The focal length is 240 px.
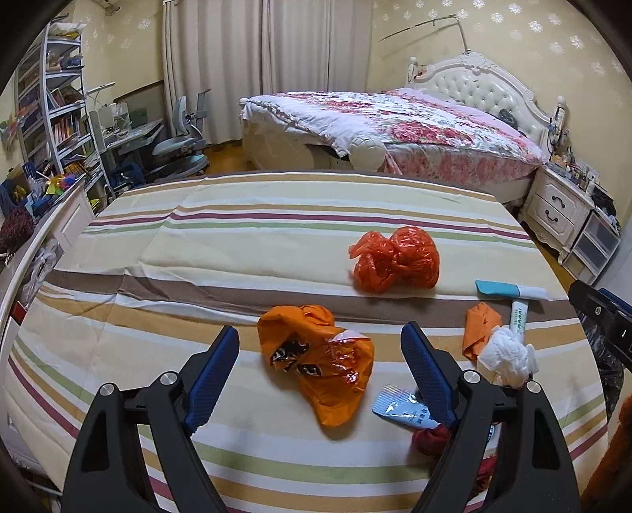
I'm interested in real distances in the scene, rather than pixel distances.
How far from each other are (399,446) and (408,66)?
335.6 centimetres

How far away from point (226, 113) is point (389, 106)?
1.938 m

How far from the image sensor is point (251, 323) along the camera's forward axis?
7.17 inches

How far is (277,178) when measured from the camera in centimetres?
37.0

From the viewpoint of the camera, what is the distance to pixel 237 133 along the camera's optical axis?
2411 mm

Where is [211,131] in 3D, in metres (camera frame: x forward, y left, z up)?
(2.246, 1.228, 1.514)

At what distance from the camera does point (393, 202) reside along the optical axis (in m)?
0.317

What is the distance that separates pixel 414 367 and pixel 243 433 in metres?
0.112

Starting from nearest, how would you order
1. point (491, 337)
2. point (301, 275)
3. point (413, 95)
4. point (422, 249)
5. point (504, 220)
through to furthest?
point (491, 337)
point (422, 249)
point (301, 275)
point (504, 220)
point (413, 95)

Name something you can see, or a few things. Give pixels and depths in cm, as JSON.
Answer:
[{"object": "small orange wrapper", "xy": [480, 328], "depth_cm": 15.9}]

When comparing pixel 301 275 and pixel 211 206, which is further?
pixel 211 206

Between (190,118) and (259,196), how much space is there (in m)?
2.069

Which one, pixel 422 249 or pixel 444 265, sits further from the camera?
pixel 444 265

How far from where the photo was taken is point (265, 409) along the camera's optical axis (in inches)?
5.30

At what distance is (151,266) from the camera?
0.731 feet

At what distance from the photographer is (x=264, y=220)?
0.927ft

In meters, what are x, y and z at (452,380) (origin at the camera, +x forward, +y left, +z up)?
(0.070, -0.047, -0.041)

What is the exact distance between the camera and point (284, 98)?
107.1 centimetres
